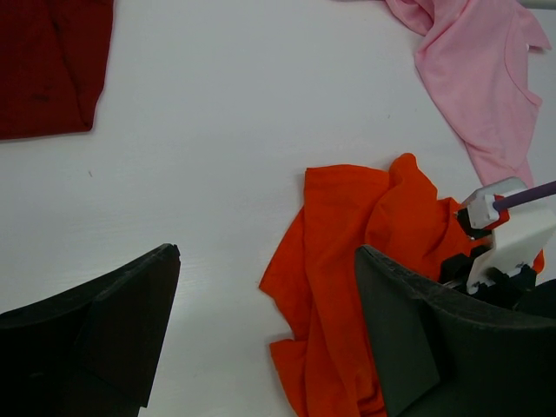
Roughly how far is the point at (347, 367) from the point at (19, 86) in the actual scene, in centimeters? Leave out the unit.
41.8
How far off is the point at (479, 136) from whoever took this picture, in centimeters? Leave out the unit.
46.4
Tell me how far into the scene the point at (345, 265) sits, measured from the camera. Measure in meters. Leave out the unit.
0.347
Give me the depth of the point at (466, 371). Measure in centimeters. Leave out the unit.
6.3
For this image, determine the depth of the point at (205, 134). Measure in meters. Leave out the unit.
0.388
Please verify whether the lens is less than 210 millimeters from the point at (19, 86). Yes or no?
no
